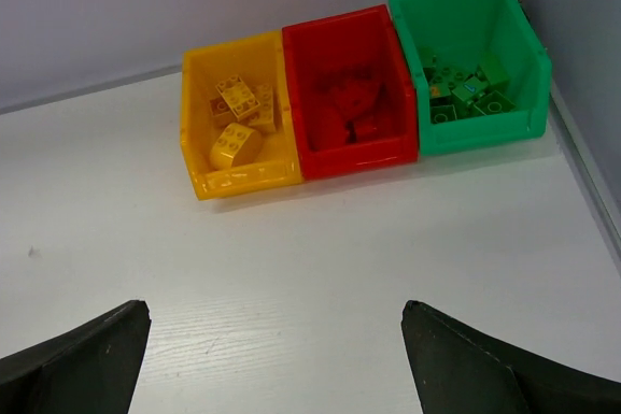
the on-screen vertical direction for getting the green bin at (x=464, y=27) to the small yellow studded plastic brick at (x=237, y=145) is down
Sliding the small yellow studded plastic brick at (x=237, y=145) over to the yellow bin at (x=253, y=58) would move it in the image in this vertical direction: up.
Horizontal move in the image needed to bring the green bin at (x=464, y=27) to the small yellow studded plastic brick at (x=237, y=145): left.
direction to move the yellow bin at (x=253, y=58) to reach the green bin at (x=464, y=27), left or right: right
